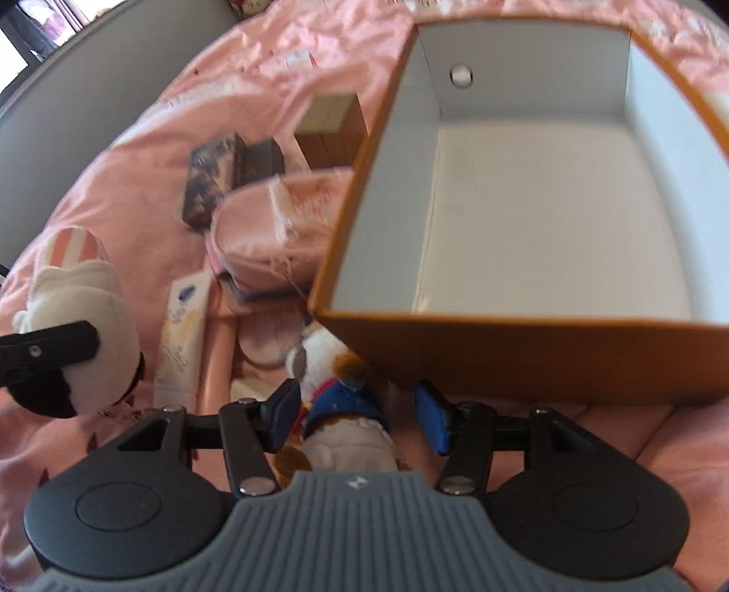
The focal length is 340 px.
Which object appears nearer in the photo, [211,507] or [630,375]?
[211,507]

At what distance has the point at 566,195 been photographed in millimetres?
233

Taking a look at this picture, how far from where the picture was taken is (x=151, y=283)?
0.26m

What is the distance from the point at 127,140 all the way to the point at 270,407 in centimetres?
41.4

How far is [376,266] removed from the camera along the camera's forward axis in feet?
0.55

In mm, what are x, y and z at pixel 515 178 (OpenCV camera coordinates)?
(134, -108, 256)

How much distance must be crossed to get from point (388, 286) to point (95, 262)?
0.17m

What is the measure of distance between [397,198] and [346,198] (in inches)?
2.56

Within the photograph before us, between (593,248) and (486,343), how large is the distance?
17.3 centimetres

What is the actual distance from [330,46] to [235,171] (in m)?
0.33

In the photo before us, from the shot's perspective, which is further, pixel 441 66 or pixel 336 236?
pixel 441 66

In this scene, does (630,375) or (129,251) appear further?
(129,251)

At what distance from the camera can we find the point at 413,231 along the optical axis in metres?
0.23

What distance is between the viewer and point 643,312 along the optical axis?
171 mm

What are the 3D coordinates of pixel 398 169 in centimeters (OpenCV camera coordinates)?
(2.4, -8.1, 19.3)

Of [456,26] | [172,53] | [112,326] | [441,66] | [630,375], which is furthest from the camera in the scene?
[172,53]

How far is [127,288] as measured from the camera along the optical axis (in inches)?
9.45

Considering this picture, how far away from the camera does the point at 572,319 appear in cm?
8.6

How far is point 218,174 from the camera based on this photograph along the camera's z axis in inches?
11.12

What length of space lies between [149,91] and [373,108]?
5.147 ft

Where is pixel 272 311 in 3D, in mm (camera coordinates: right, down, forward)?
(-68, 6, 264)

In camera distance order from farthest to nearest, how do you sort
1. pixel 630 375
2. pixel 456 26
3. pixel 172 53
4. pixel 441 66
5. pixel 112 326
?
pixel 172 53, pixel 441 66, pixel 456 26, pixel 112 326, pixel 630 375

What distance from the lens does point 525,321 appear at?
0.301ft
